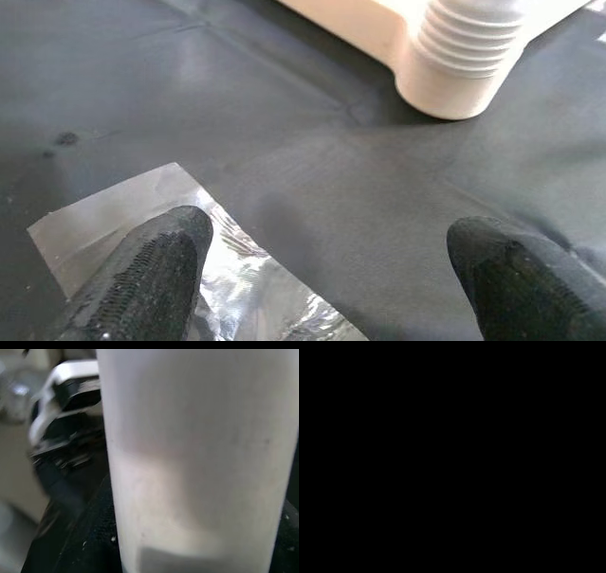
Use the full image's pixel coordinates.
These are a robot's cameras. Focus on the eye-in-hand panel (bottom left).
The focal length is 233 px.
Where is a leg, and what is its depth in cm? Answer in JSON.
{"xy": [206, 448], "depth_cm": 5.2}
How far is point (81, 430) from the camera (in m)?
0.219
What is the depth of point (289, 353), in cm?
4.8
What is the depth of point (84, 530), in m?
0.063
